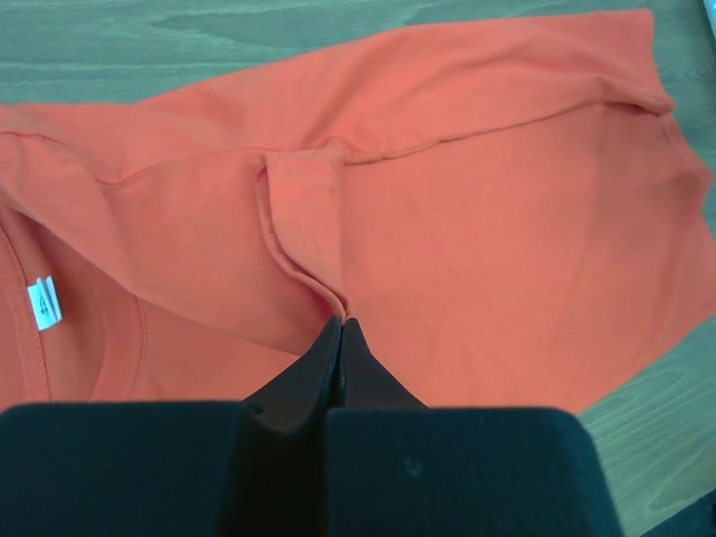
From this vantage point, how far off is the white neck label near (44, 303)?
about 238 millimeters
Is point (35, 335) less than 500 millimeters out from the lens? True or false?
true
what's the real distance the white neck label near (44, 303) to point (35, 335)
about 19 millimeters
